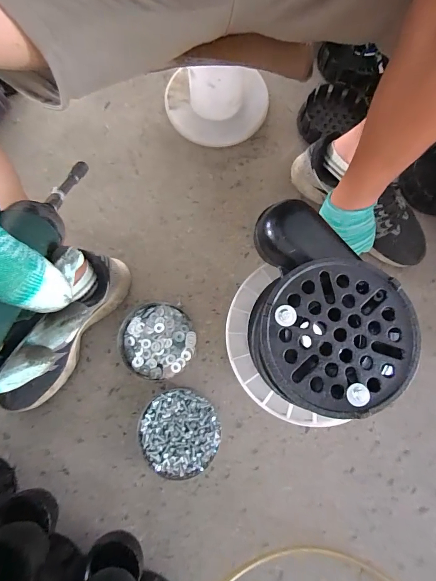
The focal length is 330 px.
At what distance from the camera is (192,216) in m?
0.635

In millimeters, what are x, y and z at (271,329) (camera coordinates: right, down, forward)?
(46, 34, 284)

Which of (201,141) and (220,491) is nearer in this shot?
(220,491)

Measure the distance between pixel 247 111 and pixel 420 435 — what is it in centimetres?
67.8

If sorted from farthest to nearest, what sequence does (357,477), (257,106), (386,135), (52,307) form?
(257,106)
(357,477)
(386,135)
(52,307)

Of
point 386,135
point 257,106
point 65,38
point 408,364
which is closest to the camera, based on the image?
point 408,364

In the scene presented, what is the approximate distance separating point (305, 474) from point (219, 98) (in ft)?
2.259

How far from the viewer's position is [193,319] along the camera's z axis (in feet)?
1.958

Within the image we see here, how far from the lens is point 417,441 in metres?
0.552

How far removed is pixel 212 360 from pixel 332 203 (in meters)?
0.330

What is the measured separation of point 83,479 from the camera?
1.789 feet

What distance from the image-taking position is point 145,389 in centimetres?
57.4

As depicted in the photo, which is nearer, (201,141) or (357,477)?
(357,477)

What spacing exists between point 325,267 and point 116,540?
17.82 inches

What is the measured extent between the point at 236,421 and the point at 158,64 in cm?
55.5

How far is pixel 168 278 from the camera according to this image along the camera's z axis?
2.004 feet

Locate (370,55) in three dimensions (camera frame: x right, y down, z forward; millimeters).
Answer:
(297, -459, 626)

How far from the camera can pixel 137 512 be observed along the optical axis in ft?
1.756

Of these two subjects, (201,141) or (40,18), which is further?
(201,141)

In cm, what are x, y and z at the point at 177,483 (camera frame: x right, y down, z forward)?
(-6.6, 31.6, 54.3)

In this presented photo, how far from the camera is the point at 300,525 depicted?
53.3 centimetres

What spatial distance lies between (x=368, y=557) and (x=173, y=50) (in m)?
0.776

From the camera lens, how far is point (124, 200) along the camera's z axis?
2.097 feet
